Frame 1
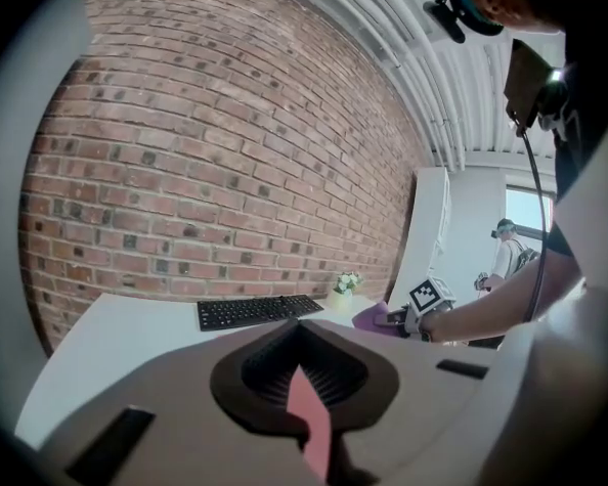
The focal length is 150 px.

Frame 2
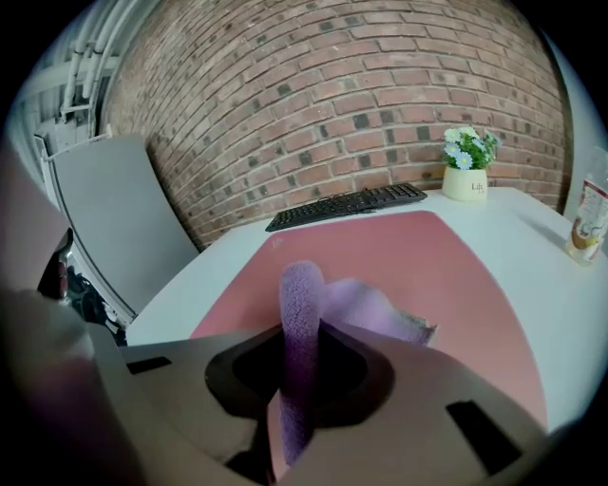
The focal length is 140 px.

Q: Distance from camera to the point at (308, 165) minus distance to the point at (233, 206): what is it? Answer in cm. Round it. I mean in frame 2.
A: -17
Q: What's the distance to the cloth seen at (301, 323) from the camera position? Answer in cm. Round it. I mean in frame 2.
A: 8
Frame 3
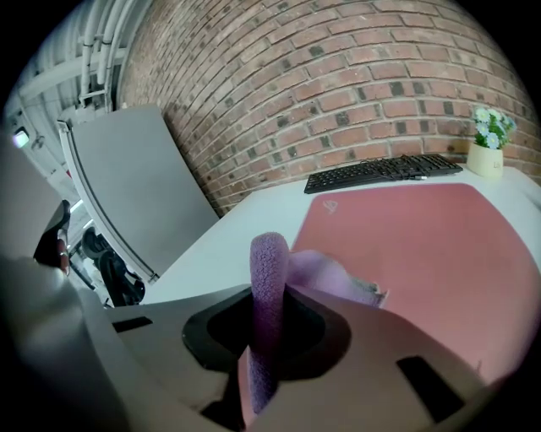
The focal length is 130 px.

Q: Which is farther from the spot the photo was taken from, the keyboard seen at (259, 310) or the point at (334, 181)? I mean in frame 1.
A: point at (334, 181)
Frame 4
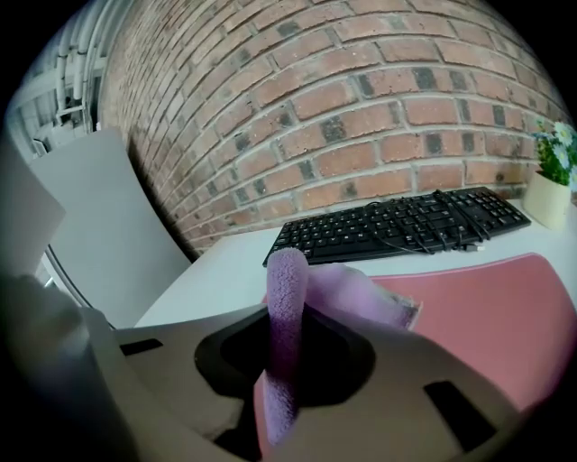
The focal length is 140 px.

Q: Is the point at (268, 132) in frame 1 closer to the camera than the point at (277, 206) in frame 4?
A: No
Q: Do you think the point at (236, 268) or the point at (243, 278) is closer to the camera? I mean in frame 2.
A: point at (243, 278)
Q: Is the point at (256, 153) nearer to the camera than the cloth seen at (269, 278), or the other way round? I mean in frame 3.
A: cloth seen at (269, 278)
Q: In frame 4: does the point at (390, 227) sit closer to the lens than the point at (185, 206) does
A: Yes
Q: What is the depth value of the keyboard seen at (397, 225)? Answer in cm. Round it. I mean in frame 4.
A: 16
